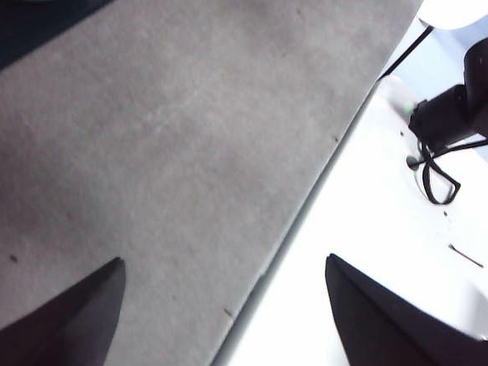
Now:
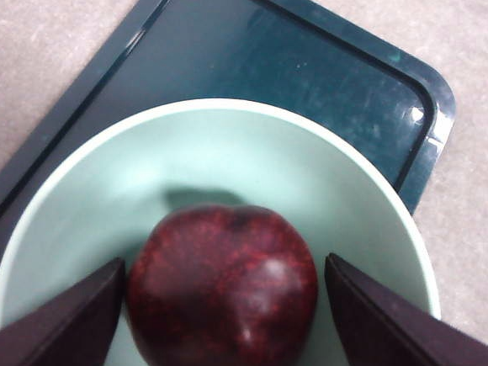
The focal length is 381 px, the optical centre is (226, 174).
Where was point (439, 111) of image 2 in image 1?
out of view
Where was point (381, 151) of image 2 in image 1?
out of view
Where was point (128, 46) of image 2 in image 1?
out of view
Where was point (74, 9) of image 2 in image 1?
out of view
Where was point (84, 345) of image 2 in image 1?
on the gripper
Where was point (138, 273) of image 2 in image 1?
out of view
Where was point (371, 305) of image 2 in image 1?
on the gripper
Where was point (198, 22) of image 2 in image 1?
out of view
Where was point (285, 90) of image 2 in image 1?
out of view
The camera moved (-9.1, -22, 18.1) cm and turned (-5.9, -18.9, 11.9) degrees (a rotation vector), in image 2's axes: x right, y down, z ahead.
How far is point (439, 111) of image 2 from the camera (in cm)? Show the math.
Match in image 1: out of view, so can't triangulate
Depth: about 18.6 cm
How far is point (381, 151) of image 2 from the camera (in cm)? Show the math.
Match in image 1: out of view, so can't triangulate
Depth: about 18.2 cm
